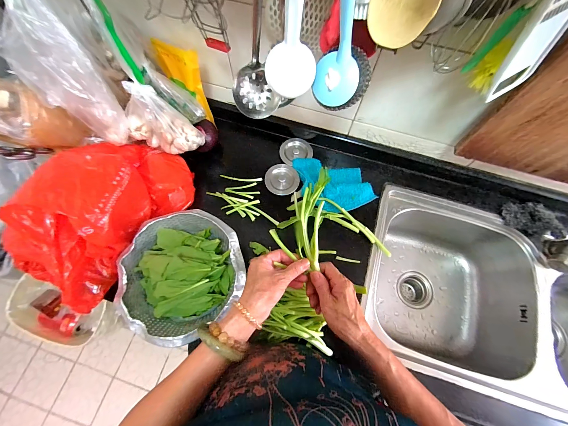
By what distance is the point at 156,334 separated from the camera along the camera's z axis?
0.455m

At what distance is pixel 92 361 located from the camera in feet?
4.104

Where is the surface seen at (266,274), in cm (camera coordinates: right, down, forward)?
(-2.7, 9.4, 37.7)

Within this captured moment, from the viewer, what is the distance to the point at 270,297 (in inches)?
14.21

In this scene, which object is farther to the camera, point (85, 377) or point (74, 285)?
point (85, 377)

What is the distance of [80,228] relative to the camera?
1.232 feet

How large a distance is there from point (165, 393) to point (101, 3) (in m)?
0.528

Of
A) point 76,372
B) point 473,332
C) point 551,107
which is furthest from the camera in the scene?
point 76,372

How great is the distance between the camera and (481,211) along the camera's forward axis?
667mm

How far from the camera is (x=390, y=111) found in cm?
56.2

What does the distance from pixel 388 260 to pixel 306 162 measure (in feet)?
1.408

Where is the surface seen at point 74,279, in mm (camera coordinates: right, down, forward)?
(-370, 117, 439)

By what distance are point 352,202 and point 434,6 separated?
422 millimetres

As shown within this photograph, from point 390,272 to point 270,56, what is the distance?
72.3cm

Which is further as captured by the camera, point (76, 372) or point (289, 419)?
point (76, 372)

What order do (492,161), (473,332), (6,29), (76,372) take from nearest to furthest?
(6,29)
(492,161)
(473,332)
(76,372)

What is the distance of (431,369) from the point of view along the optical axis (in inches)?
20.88

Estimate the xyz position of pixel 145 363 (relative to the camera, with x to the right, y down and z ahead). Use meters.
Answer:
(-0.706, 0.770, 1.271)

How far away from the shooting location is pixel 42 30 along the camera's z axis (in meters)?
0.354

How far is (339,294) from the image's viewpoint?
0.383 meters

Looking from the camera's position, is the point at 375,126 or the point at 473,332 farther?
the point at 473,332

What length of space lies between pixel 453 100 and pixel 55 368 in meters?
1.976

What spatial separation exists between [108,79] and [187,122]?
15.1 cm
